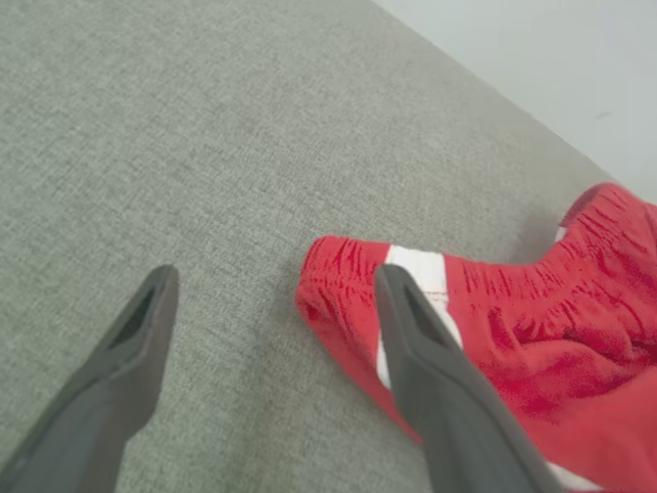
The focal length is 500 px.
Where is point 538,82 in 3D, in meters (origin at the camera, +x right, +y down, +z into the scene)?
(0.228, -0.179, 0.573)

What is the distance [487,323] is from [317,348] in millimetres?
61

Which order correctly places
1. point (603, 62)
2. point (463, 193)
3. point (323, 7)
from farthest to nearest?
1. point (603, 62)
2. point (323, 7)
3. point (463, 193)

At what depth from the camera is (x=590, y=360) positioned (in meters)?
0.183

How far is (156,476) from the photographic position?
0.116 m

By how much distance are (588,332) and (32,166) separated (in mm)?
203

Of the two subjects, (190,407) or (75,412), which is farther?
(190,407)

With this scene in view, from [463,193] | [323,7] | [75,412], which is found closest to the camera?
[75,412]

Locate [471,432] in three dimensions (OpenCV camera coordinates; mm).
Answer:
(21, 27, 73)

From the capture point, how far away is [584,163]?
40.3 cm

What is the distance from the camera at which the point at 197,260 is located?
15.1cm

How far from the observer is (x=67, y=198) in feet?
0.455

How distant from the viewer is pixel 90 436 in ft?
0.211

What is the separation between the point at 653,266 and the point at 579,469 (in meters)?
0.111

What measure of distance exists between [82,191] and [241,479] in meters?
0.095

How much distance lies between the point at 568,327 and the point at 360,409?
0.302 feet

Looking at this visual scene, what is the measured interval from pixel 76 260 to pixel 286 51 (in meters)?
0.158

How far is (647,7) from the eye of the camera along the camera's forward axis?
1.680 feet

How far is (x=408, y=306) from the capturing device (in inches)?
3.85

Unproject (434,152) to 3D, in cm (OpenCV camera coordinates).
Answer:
(5.3, -4.7, 26.1)

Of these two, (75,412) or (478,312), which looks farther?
(478,312)

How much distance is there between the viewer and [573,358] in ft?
0.595

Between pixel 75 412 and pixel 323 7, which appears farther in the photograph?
pixel 323 7
